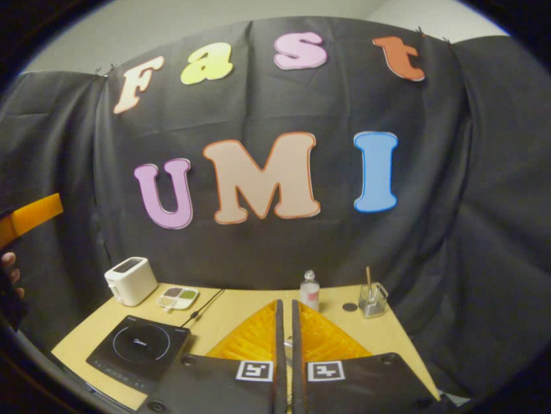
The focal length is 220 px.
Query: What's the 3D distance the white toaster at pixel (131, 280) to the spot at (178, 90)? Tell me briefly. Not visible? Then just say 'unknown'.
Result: It's about 86.3 centimetres.
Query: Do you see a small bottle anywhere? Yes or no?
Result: yes
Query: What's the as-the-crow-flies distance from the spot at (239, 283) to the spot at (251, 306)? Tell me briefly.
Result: I get 14.0 centimetres.
